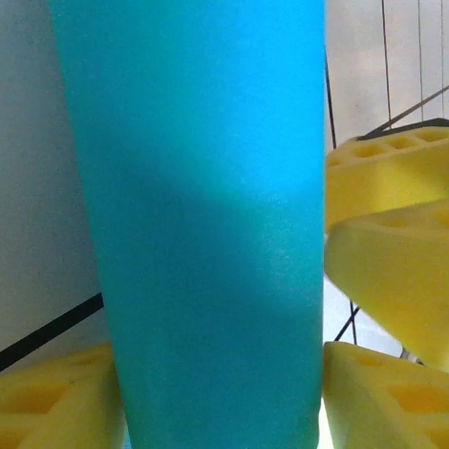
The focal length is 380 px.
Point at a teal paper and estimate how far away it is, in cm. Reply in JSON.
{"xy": [196, 86], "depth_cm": 5.3}
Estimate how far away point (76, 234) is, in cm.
9.1
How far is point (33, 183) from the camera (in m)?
0.08
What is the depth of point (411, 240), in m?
0.08
